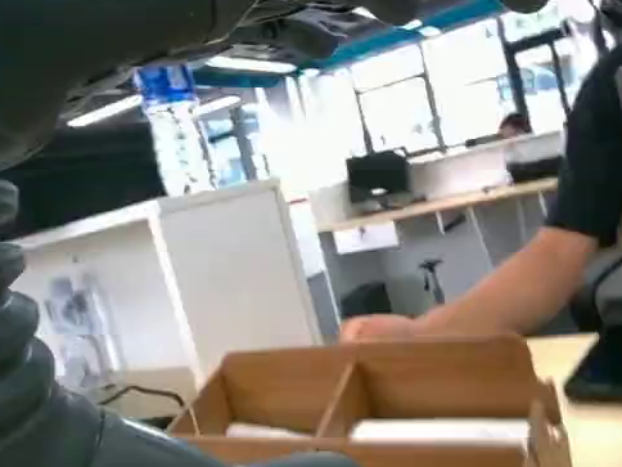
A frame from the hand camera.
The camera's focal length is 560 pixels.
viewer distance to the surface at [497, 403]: 24.7cm
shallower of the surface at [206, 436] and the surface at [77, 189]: the surface at [206, 436]
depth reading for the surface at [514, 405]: 24.2cm
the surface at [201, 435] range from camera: 32.4cm
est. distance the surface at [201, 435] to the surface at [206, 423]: 0.8cm
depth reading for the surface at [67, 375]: 97.8cm
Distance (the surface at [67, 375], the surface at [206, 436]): 73.4cm
